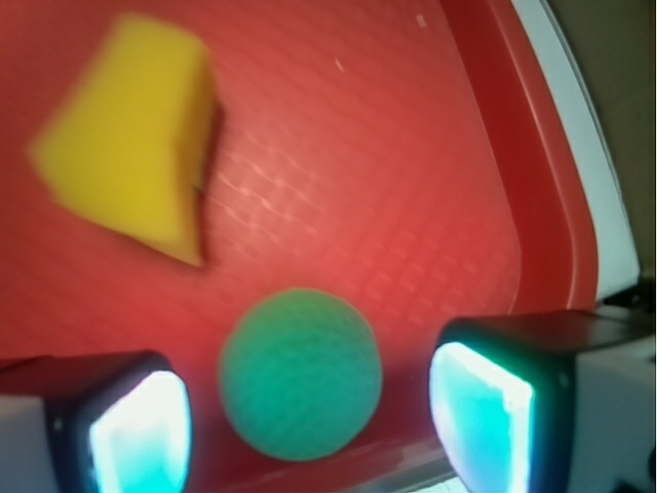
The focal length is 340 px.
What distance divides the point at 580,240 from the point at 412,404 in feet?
0.24

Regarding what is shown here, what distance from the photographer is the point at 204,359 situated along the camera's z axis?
0.10 metres

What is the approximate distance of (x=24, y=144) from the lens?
0.10 m

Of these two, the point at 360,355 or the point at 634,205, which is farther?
the point at 634,205

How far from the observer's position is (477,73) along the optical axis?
0.12 meters

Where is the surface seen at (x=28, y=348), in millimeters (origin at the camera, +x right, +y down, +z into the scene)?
(-87, 30, 96)

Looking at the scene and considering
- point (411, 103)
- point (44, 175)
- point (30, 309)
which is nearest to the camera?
point (44, 175)

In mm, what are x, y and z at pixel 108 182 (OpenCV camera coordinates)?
(-47, -16, 76)

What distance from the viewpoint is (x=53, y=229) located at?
3.97 inches

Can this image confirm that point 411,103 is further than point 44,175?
Yes

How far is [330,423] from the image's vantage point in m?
0.08

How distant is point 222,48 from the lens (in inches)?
4.45

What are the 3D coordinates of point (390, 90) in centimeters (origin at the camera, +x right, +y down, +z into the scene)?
(2.8, -5.7, 11.8)

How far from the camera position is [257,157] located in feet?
0.36

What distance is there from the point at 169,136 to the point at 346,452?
0.308 feet

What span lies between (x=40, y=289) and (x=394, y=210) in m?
0.12

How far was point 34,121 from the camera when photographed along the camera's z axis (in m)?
0.10

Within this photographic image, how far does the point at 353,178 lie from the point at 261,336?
0.200 feet

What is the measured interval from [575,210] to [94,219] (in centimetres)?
13.8

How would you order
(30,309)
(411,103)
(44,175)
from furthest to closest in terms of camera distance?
1. (411,103)
2. (30,309)
3. (44,175)

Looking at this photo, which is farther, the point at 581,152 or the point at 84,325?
the point at 581,152

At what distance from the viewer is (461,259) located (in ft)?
0.37

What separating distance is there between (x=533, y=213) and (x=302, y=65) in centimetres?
9.4
